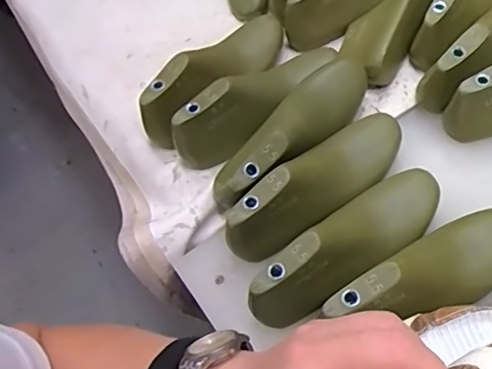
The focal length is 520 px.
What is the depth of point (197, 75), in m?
0.601
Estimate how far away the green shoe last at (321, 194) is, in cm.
54.6
